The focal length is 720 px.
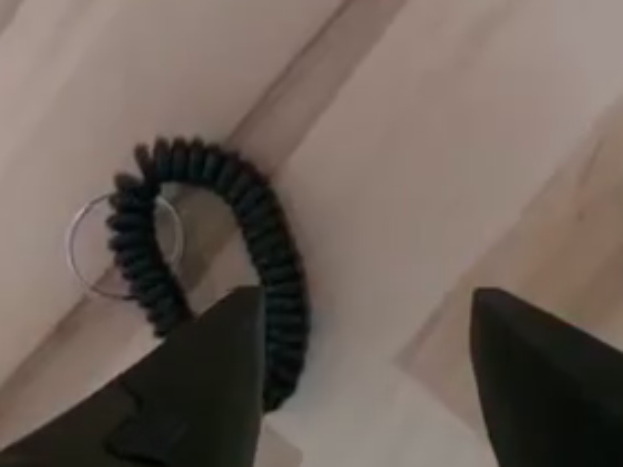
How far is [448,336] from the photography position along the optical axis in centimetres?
14.9

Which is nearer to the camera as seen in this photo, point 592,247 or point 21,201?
point 592,247

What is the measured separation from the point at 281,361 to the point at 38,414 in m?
0.06

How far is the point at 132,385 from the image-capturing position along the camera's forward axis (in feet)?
0.24

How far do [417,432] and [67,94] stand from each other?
10.4 cm

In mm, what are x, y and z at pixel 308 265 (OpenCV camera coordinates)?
(-1, 7, 152)

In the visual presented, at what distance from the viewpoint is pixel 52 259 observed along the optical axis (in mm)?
162

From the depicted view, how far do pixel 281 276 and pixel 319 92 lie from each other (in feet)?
0.13

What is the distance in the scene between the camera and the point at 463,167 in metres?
0.14

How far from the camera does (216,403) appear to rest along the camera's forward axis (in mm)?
76

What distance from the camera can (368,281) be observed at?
0.492 feet

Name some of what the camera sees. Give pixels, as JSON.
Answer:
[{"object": "metal ring", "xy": [94, 243]}]

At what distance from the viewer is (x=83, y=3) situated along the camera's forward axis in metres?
0.15

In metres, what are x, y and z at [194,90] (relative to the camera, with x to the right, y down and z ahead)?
(-0.025, -0.031, 0.152)

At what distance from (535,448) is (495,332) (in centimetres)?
1.5

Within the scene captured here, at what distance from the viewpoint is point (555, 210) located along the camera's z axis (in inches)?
5.59
